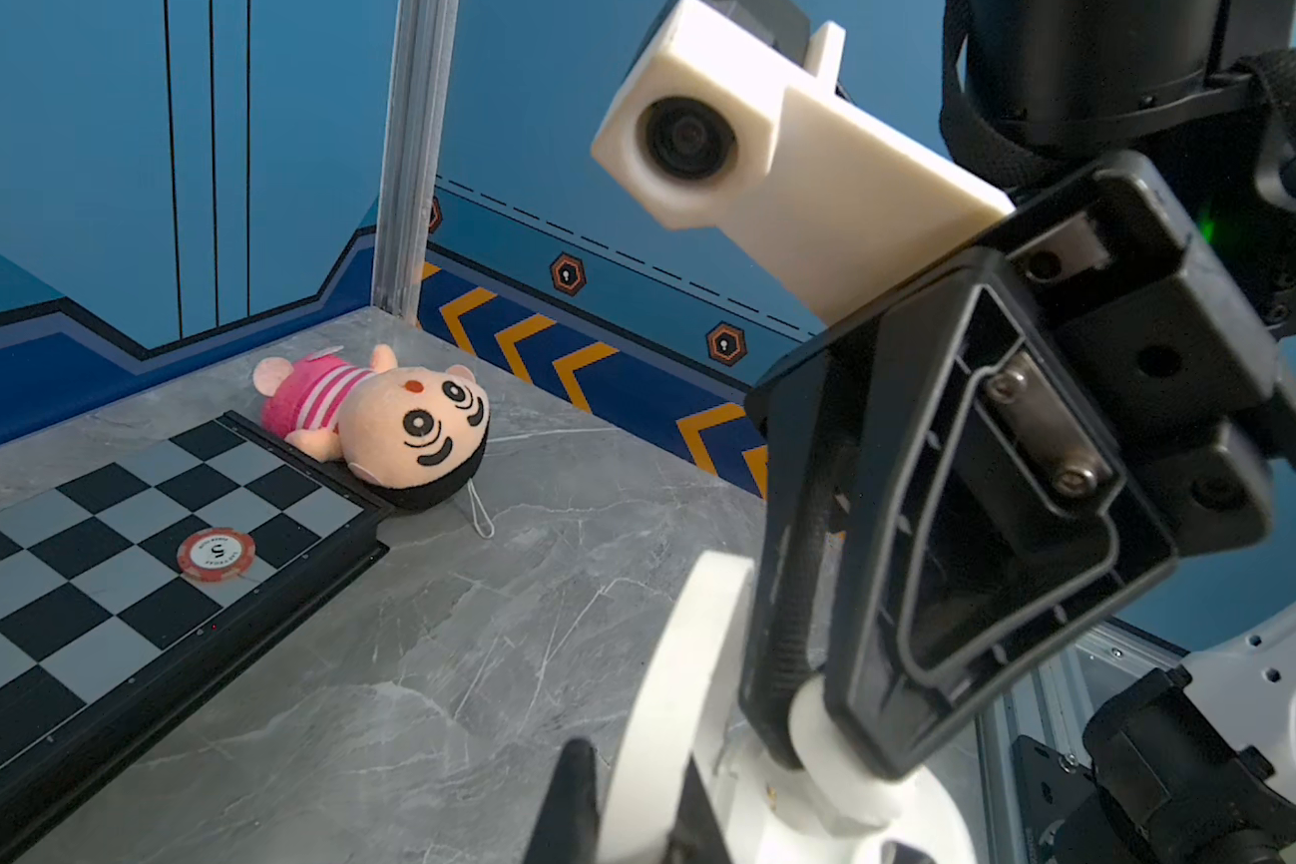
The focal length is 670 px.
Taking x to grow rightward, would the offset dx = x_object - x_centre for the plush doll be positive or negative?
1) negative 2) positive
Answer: 1)
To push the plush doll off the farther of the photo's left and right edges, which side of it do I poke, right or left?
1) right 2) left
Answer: 2)
